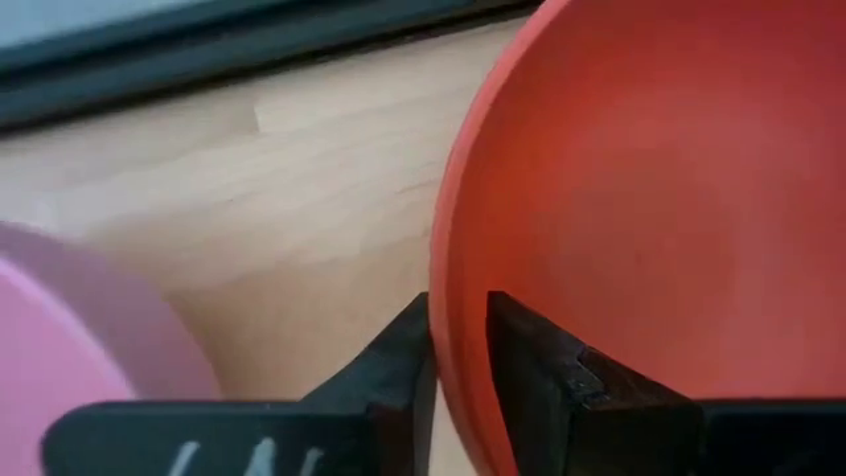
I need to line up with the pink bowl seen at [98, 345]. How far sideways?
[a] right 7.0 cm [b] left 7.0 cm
[b] left 7.0 cm
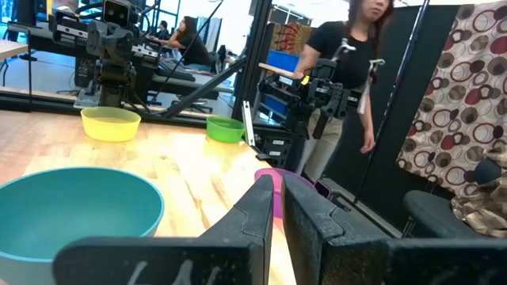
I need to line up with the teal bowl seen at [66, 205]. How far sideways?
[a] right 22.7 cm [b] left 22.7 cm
[b] left 22.7 cm
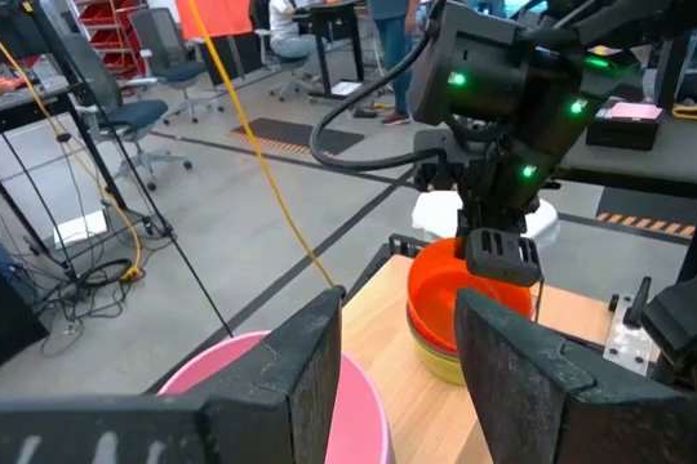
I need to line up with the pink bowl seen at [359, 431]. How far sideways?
Left 1.6 cm.
